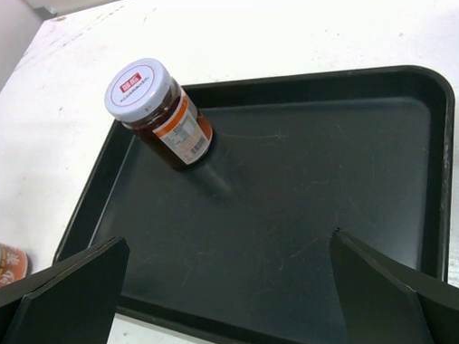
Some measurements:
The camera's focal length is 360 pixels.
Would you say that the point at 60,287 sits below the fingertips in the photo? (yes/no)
Yes.
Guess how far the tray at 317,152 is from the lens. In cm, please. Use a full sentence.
The tray sits 31 cm from the camera.
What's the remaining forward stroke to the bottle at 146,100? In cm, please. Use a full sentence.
The forward offset of the bottle at 146,100 from the gripper's fingertips along the gripper's axis is 16 cm.
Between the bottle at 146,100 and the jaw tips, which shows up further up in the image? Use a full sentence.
The bottle at 146,100 is further up in the image.
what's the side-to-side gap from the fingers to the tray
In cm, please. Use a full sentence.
I need to move sideways to line up with the tray, and the move is 7 cm right.
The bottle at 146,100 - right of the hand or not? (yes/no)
No
